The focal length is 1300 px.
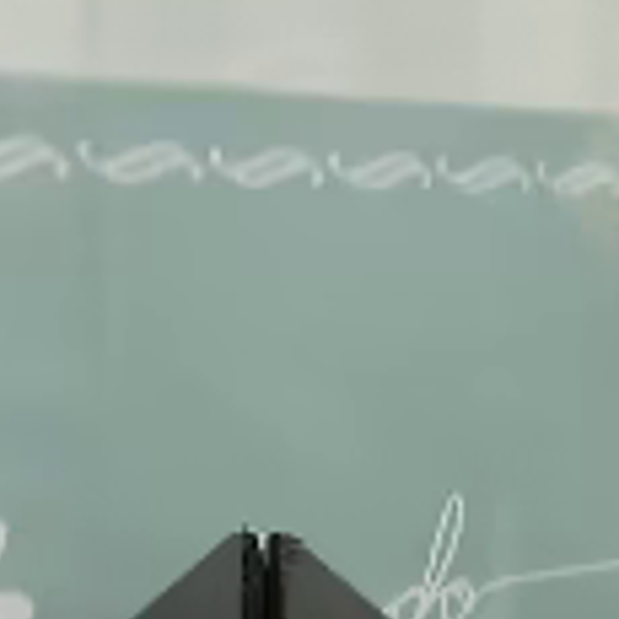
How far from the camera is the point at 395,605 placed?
13.94 inches

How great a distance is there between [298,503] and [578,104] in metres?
0.146

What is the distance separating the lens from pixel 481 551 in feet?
1.212

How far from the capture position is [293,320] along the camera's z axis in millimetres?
338

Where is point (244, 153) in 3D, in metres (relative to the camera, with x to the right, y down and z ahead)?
(-0.016, -0.040, 0.330)

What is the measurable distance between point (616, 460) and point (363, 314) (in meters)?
0.102

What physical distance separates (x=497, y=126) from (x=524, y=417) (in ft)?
0.275

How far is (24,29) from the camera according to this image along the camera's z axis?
0.987 ft

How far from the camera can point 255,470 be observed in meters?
0.332

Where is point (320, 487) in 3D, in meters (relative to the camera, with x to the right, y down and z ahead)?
(0.003, 0.047, 0.342)

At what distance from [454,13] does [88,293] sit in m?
0.132

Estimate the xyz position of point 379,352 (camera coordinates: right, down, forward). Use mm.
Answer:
(19, 12, 351)

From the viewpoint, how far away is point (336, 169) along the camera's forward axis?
34.4 centimetres

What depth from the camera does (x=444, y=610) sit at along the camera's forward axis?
36.2 centimetres

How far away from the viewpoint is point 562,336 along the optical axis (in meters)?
0.384

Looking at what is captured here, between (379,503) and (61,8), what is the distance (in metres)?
0.153

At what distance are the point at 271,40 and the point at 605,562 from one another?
0.187 m

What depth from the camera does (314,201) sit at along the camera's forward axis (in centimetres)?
34.1
